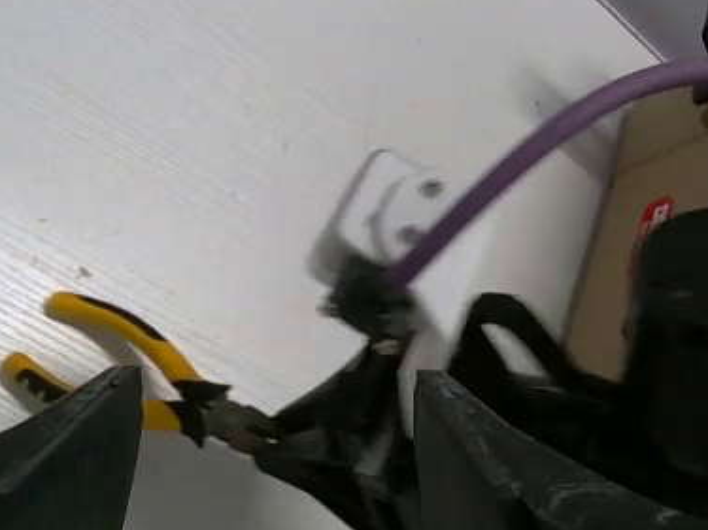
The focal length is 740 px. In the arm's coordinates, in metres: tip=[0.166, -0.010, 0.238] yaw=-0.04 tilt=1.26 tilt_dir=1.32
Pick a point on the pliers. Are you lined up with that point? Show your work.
Pliers: at (199, 412)
Going straight down, the gripper lands at: (9, 467)
Error right in the image ~ 0.072 m
Error up in the image ~ 0.027 m
Image right, in the arm's axes = (cos(yaw), sin(yaw)) = (cos(-0.04), sin(-0.04)) = (0.999, -0.040)
Image up, in the arm's axes = (-sin(yaw), cos(yaw)) = (0.040, 0.999)
Move = error right * image right + error up * image up = 0.072 * (0.999, -0.040) + 0.027 * (0.040, 0.999) = (0.073, 0.024) m
Target = tip + move = (0.166, -0.010) + (0.073, 0.024) = (0.239, 0.014) m
Distance to move = sqrt(0.073**2 + 0.024**2) = 0.077 m
Lined up (within 0.02 m)? 0.077 >= 0.02, so no
